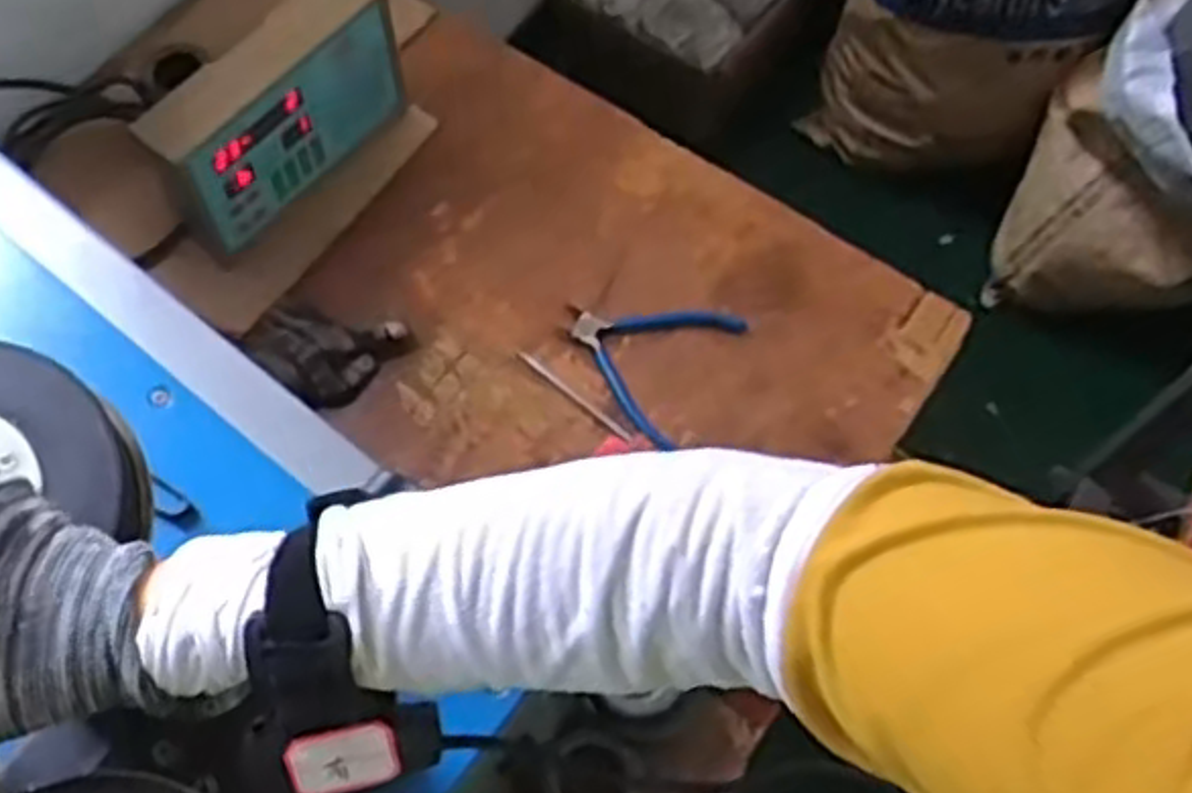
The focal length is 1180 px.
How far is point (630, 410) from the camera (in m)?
0.951
